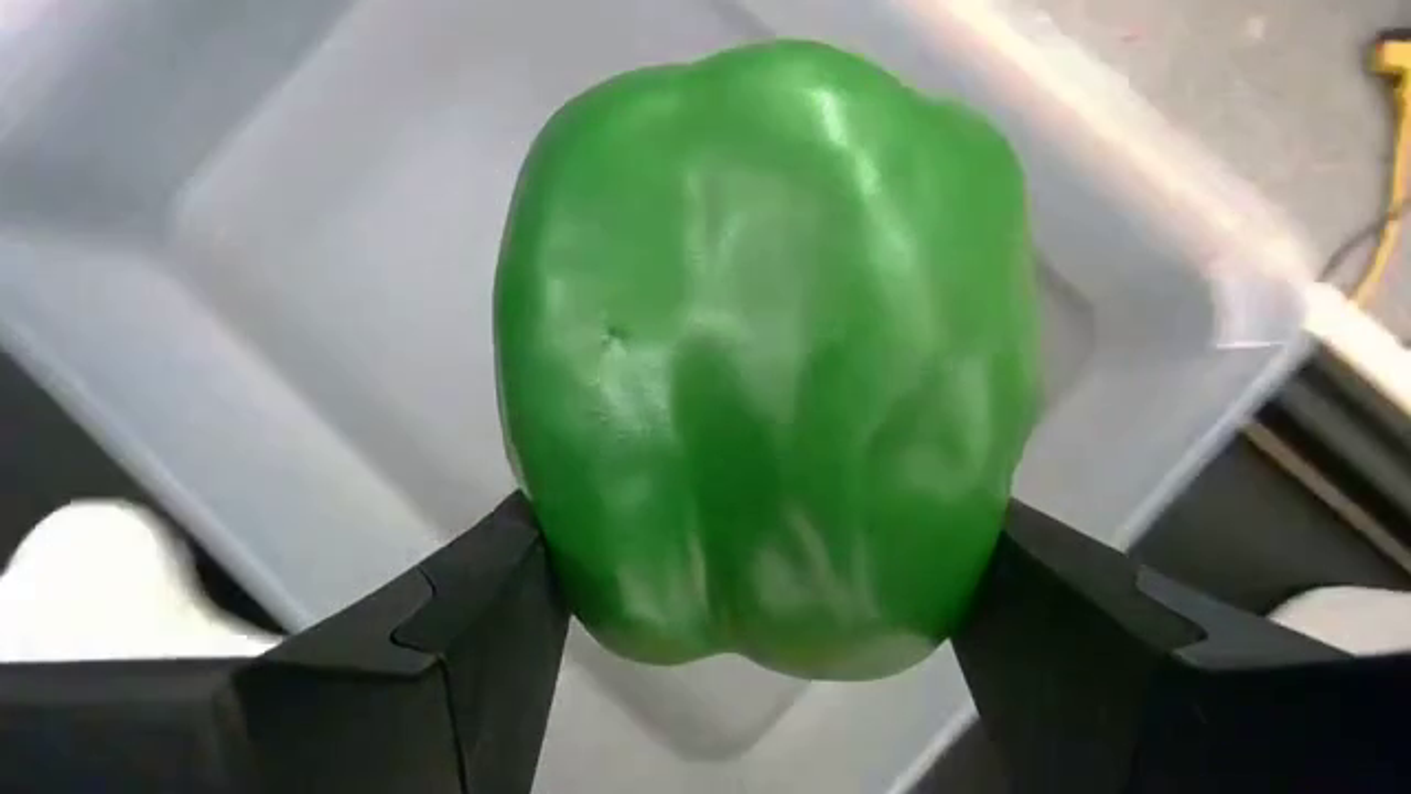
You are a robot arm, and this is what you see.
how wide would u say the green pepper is approx. 6.2 cm
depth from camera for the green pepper approx. 7.5 cm
